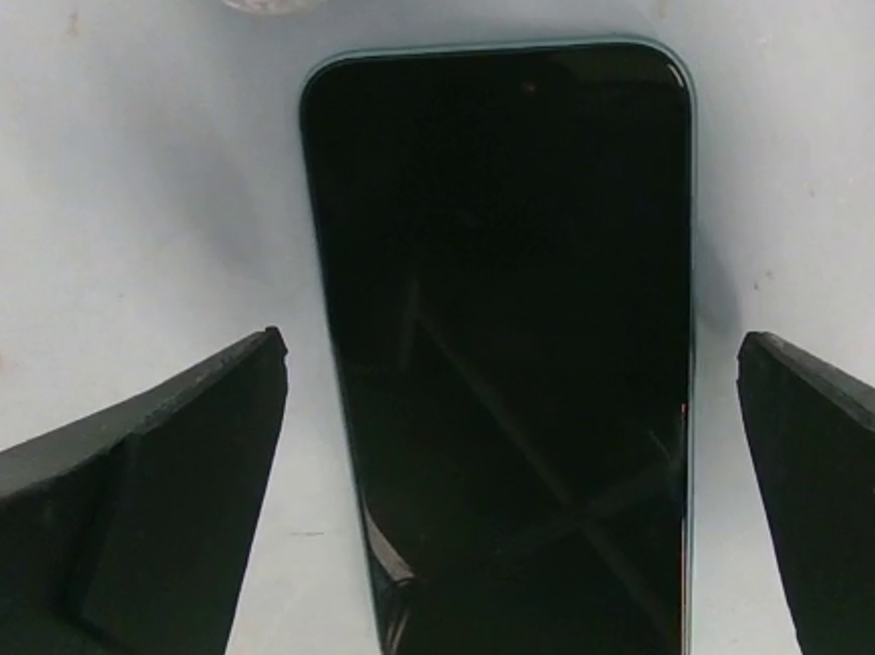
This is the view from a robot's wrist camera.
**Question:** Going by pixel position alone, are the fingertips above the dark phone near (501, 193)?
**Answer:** no

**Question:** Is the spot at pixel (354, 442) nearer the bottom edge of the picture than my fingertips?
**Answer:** yes

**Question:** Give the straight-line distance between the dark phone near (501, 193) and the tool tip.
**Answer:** 3.0 centimeters

